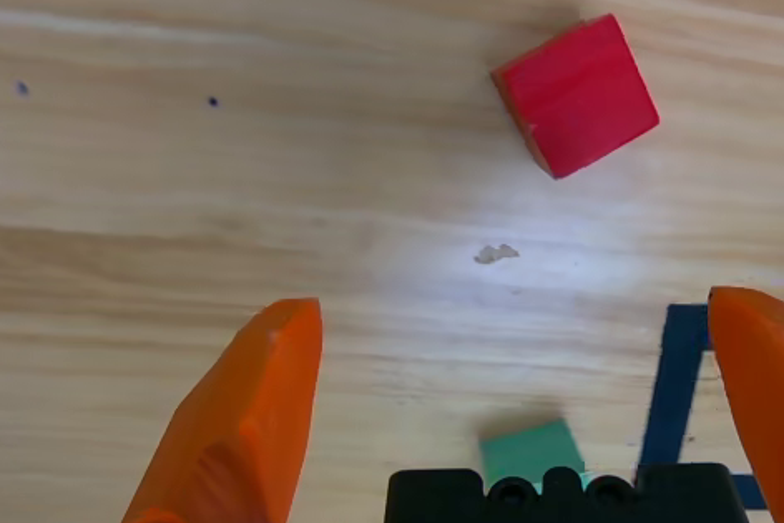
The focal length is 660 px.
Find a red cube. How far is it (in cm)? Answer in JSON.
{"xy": [578, 95], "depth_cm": 21.1}
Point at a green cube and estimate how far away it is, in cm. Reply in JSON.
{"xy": [532, 452], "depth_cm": 28.1}
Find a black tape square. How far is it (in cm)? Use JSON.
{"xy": [678, 384], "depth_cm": 29.2}
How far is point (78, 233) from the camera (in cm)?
25.2
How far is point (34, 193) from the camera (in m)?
0.246
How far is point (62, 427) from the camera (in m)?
0.275
